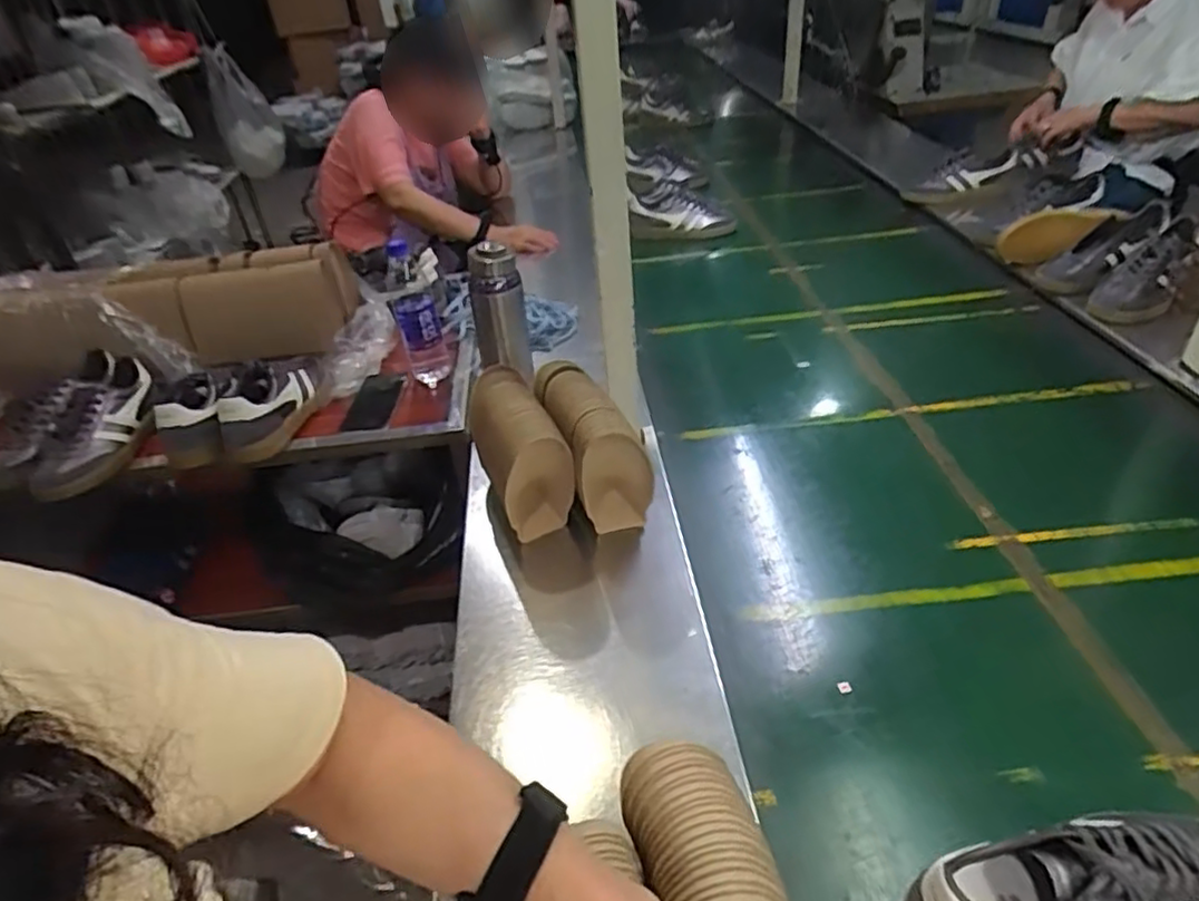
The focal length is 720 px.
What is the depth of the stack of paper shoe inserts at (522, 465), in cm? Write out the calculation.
Edge pixels: (485, 369), (560, 529)
Actual span ≈ 21.9 cm
Span in the image = sqrt((560 - 485)^2 + (529 - 369)^2) = 177 px
Distance from the camera = focal length * actual span / span in the image = 720 * 21.9 / 177 = 89.1 cm
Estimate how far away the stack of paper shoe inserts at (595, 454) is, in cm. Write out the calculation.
Edge pixels: (563, 360), (633, 529)
Actual span ≈ 22.5 cm
Span in the image = sqrt((633 - 563)^2 + (529 - 360)^2) = 183 px
Distance from the camera = focal length * actual span / span in the image = 720 * 22.5 / 183 = 88.5 cm
